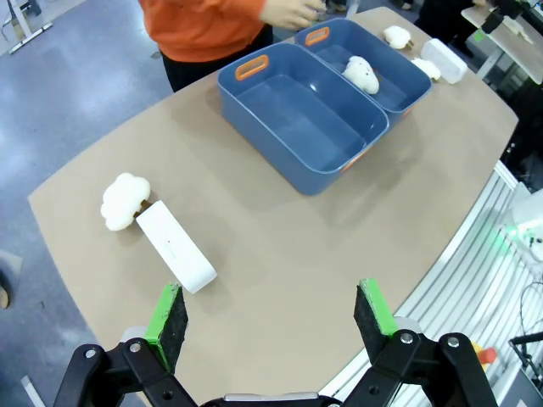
closer to camera: the spot at pixel (19, 217) or the spot at pixel (131, 39)? Format: JSON
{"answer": "spot at pixel (19, 217)"}
